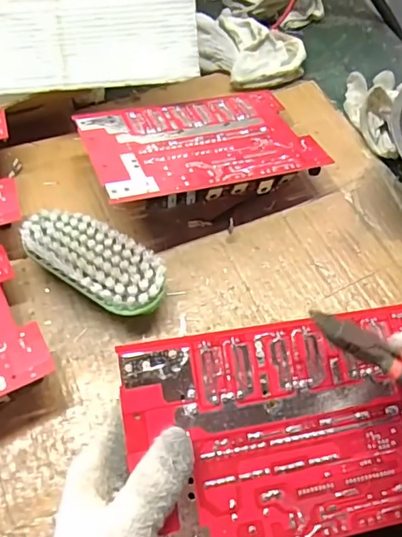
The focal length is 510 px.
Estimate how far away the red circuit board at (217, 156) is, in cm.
46.3
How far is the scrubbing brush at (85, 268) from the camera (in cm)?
40.4
